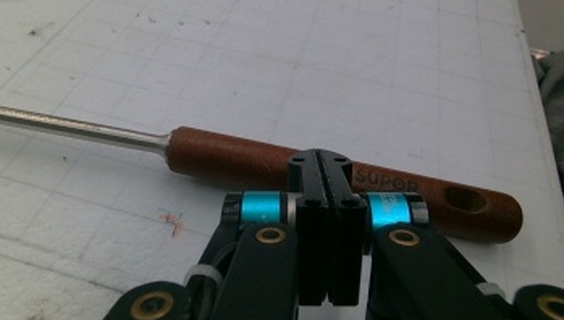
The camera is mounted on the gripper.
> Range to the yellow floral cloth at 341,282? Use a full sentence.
I can't tell, because I don't see any yellow floral cloth.
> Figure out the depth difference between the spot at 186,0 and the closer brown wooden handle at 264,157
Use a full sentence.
The distance from the camera to the spot at 186,0 exceeds that to the brown wooden handle at 264,157 by 0.086 meters.
